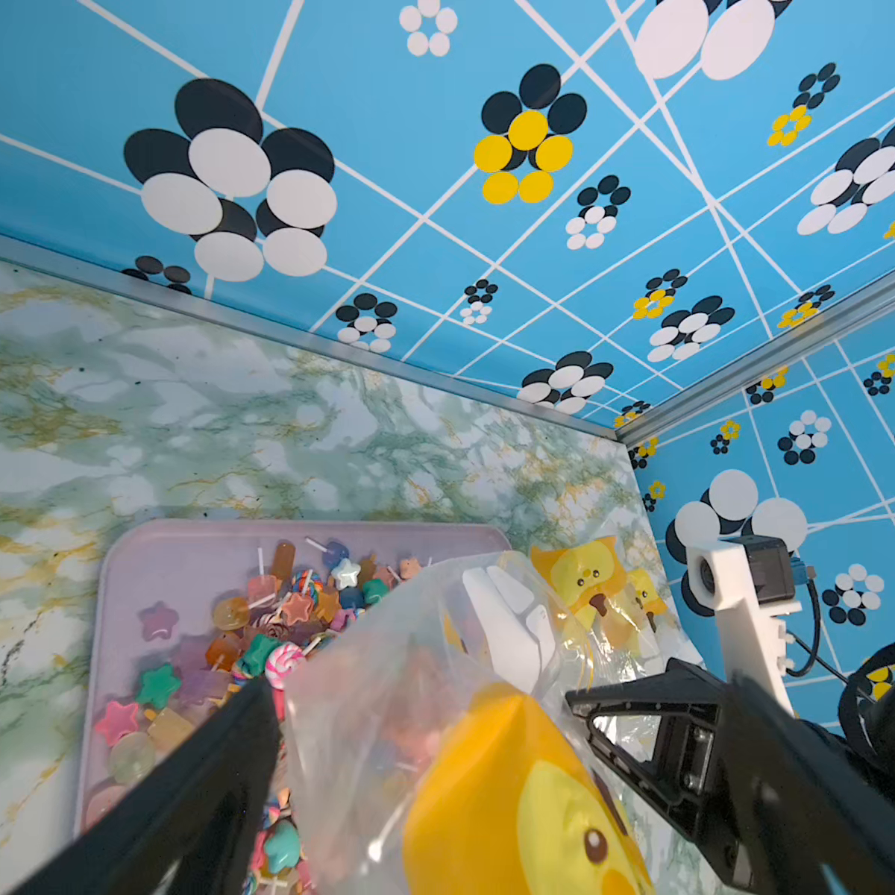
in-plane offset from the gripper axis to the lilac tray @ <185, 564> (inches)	8.7 left, 6.4 down
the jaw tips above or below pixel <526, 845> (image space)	above
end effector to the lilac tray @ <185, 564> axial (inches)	8.6
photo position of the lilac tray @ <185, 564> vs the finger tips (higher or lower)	higher
